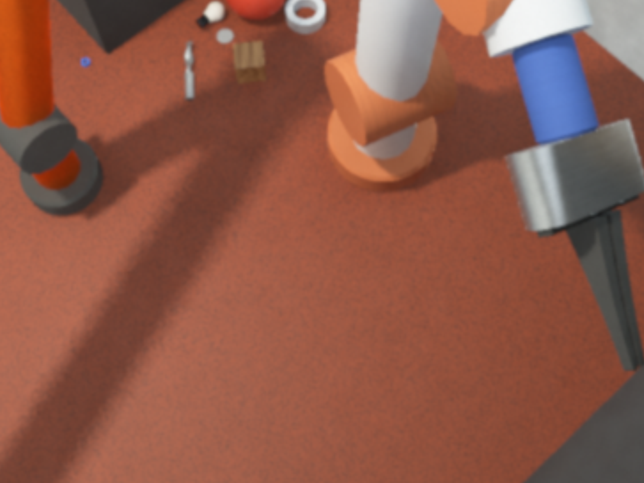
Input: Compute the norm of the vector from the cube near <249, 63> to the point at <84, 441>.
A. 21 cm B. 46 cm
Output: B
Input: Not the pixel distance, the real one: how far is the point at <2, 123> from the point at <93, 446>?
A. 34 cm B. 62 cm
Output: A
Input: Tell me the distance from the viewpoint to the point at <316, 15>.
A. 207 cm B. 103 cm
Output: B
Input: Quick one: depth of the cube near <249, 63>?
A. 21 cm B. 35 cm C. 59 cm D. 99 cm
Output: D
